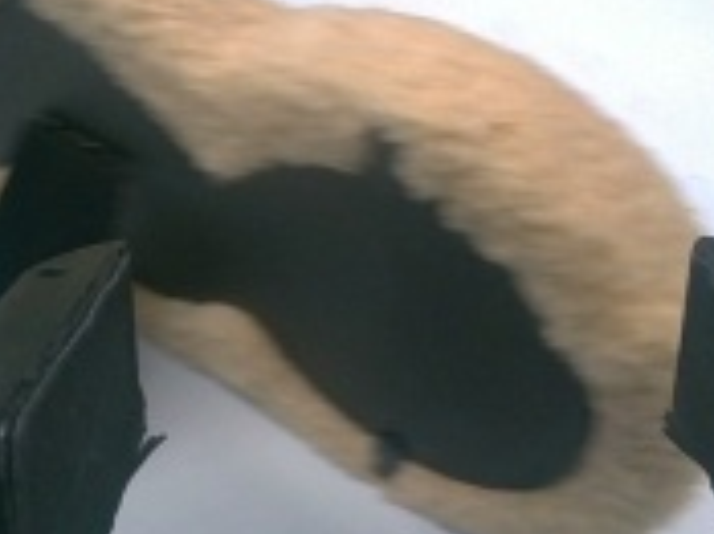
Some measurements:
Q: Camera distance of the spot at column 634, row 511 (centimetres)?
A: 18.1 centimetres
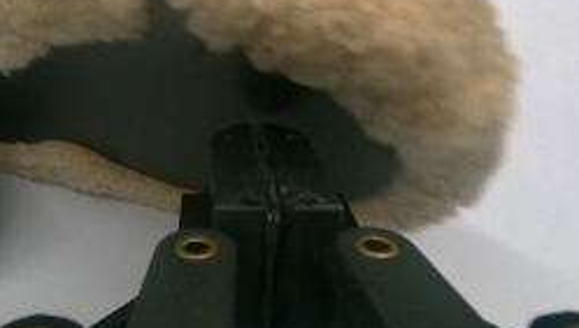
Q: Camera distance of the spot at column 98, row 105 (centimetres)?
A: 12.9 centimetres
